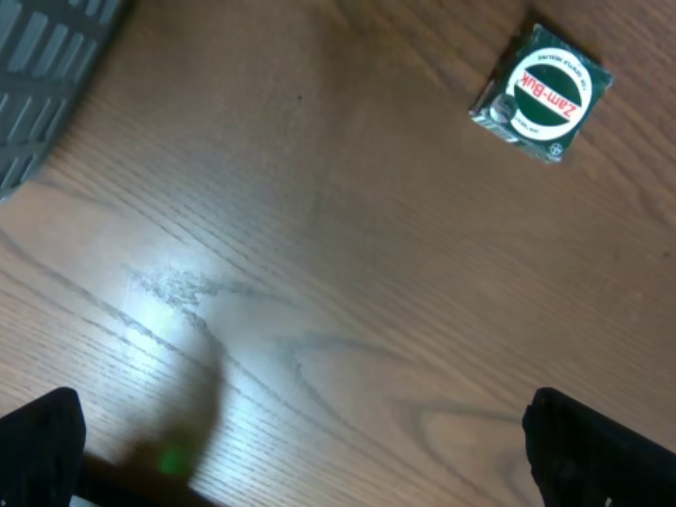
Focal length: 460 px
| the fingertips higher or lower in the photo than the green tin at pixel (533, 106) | lower |
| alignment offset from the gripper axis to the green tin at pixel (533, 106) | right: 14.8 centimeters, up: 3.0 centimeters |
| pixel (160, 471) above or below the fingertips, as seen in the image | below |
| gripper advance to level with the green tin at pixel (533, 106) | 23.0 centimeters |
